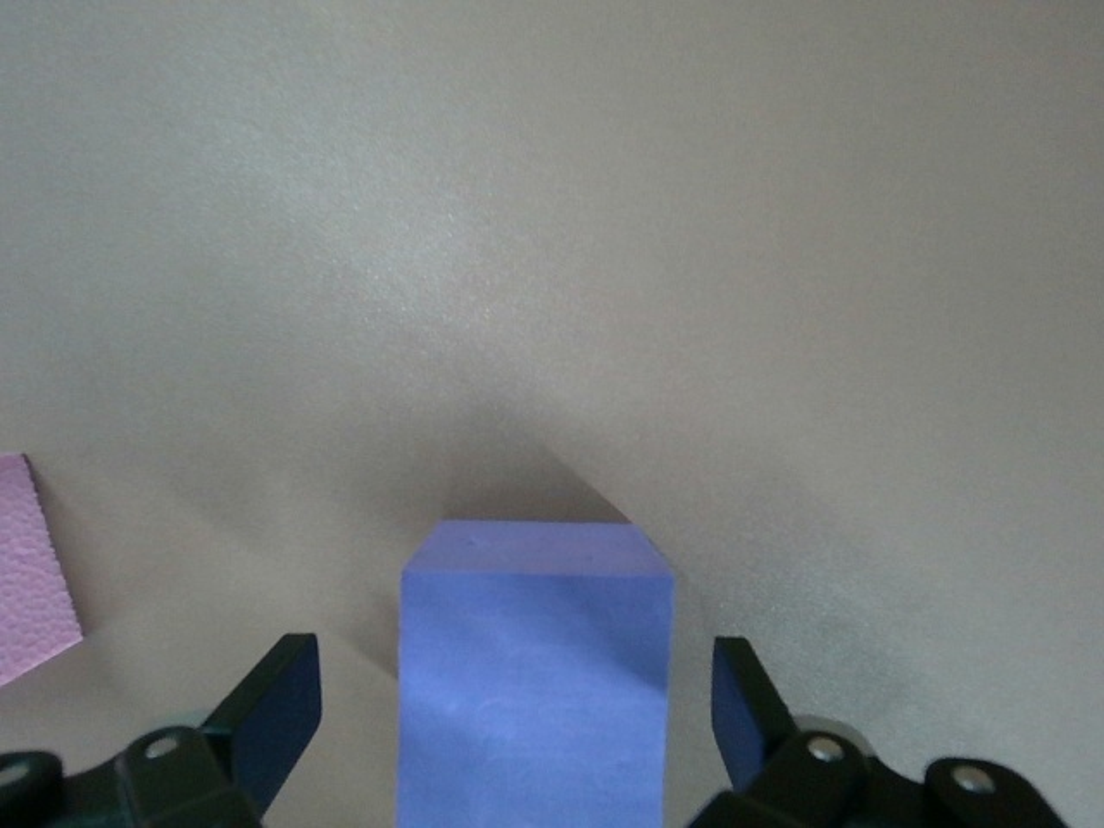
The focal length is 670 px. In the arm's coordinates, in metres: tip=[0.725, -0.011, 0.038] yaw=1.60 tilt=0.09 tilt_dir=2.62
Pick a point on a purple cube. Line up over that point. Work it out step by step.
Purple cube: pixel (532, 675)
Going straight down, the gripper lands at: (515, 674)
Gap right in the picture ~ 0.003 m
Gap up in the picture ~ 0.006 m
Picture right, in the arm's axes = (cos(yaw), sin(yaw)) = (cos(1.60), sin(1.60)) = (-0.029, 1.000)
Picture up, in the arm's axes = (-sin(yaw), cos(yaw)) = (-1.000, -0.029)
Move = gap right * picture right + gap up * picture up = 0.003 * (-0.029, 1.000) + 0.006 * (-1.000, -0.029) = (-0.006, 0.003) m
Goal = tip + move = (0.725, -0.011) + (-0.006, 0.003) = (0.719, -0.008) m
Length of the move = sqrt((-0.006)**2 + 0.003**2) = 0.007 m
Lined up before the move (within 0.02 m)? 0.007 < 0.02, so yes
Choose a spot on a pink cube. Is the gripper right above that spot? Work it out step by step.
Pink cube: pixel (31, 571)
Going straight down, the gripper lands at: (515, 674)
Gap right in the picture ~ -0.139 m
Gap up in the picture ~ 0.021 m
Picture right, in the arm's axes = (cos(yaw), sin(yaw)) = (cos(1.60), sin(1.60)) = (-0.029, 1.000)
Picture up, in the arm's axes = (-sin(yaw), cos(yaw)) = (-1.000, -0.029)
Move = gap right * picture right + gap up * picture up = -0.139 * (-0.029, 1.000) + 0.021 * (-1.000, -0.029) = (-0.017, -0.140) m
Goal = tip + move = (0.725, -0.011) + (-0.017, -0.140) = (0.708, -0.151) m
Length of the move = sqrt((-0.017)**2 + (-0.140)**2) = 0.141 m
Lined up (within 0.02 m)? 0.141 >= 0.02, so no
